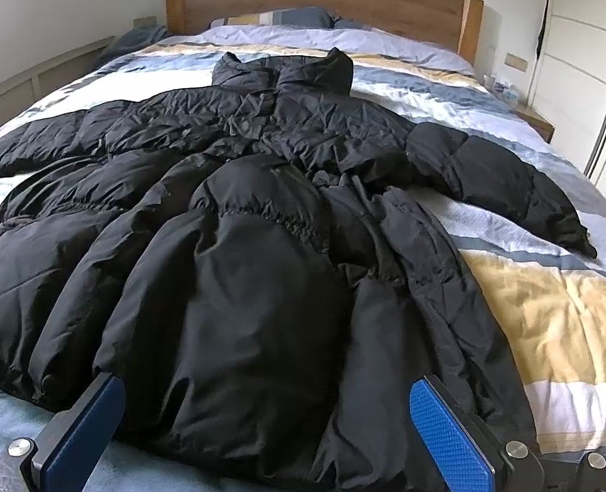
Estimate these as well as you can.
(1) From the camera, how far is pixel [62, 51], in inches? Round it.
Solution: Around 52 inches.
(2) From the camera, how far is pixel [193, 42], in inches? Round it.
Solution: Around 58 inches.
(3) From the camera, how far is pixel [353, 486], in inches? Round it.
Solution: Around 6 inches.
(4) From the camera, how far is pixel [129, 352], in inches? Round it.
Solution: Around 6 inches.
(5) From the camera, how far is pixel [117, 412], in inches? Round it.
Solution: Around 4 inches.
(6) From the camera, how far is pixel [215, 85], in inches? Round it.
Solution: Around 28 inches.
